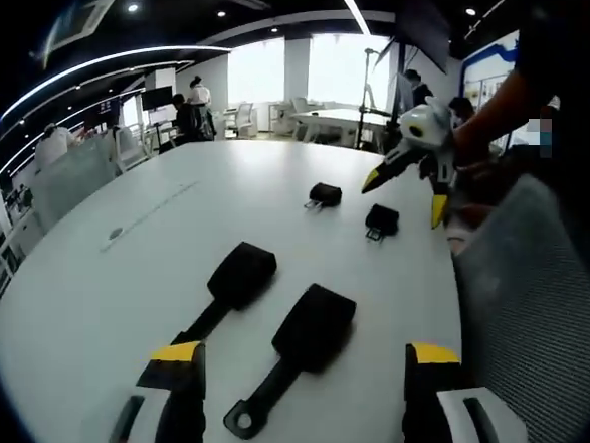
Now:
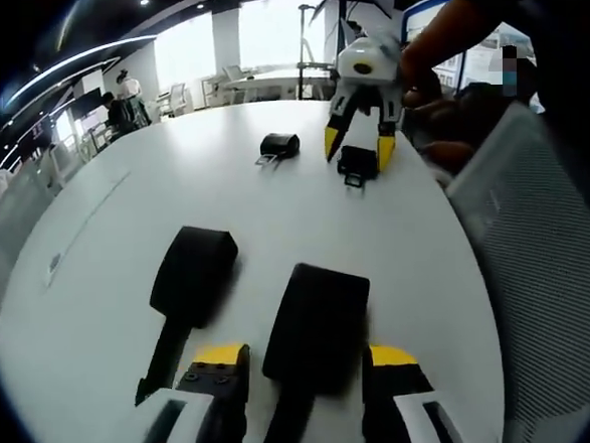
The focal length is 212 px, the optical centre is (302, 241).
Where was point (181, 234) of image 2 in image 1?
[240, 246]
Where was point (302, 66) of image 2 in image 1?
[363, 111]
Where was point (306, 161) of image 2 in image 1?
[343, 211]
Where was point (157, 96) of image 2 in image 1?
[225, 109]
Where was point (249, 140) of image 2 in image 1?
[303, 182]
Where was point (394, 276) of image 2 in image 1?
[383, 309]
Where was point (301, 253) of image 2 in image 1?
[320, 279]
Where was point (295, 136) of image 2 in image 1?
[338, 189]
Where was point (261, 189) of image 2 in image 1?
[304, 227]
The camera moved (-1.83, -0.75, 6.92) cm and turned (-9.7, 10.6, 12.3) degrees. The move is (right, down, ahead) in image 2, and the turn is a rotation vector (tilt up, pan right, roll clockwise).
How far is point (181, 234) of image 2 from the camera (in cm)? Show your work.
Match in image 1: (240, 246)
Lens distortion: too large to triangulate
Depth ≈ 14.7 cm
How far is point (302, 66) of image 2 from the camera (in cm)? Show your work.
Match in image 1: (363, 111)
Lens distortion: too large to triangulate
Depth ≈ 131.8 cm
